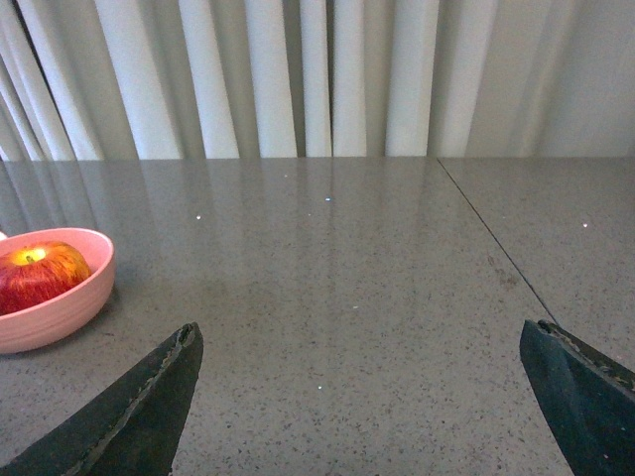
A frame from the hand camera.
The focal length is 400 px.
The distance from the camera to the bowl at (60, 308) is 28 cm.
Checking the spot at (242, 294) against the spot at (245, 192), the farther from the camera turns out to be the spot at (245, 192).
Between the spot at (155, 43) and the spot at (56, 334), the more distant from the lens is the spot at (155, 43).
Comparing how far the spot at (176, 431) and the spot at (478, 91) are from the camera, the farther is the spot at (478, 91).
Along the camera's viewing axis, the spot at (333, 26) is 61 cm out.
The bowl at (60, 308) lies at a distance from the spot at (478, 91) of about 69 cm.
